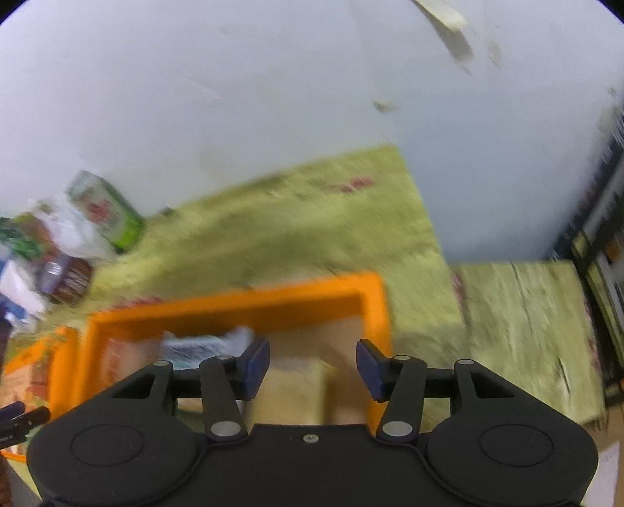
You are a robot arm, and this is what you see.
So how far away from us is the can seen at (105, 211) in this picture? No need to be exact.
16 inches
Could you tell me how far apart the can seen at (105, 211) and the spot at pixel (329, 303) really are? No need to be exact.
16 inches
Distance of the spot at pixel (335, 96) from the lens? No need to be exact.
13 inches
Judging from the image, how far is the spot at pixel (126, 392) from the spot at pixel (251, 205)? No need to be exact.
14 inches
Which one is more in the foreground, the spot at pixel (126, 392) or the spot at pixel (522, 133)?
the spot at pixel (126, 392)
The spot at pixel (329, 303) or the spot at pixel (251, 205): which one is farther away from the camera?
the spot at pixel (251, 205)
